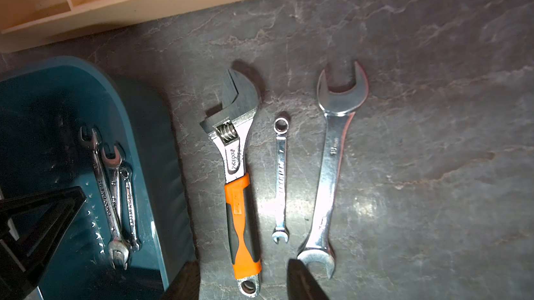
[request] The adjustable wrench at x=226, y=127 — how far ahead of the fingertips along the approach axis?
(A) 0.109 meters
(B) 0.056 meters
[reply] (A)
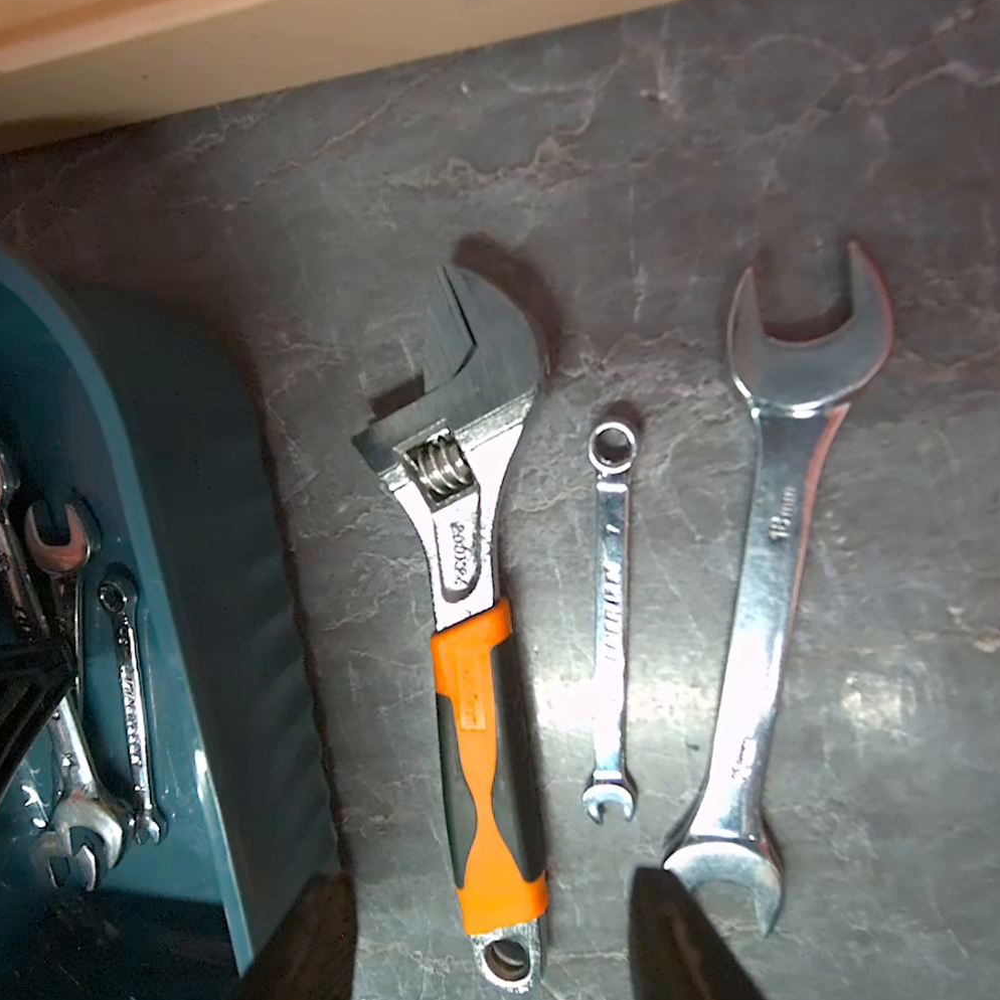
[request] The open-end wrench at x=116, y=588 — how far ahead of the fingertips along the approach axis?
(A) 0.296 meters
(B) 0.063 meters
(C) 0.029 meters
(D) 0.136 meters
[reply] (D)
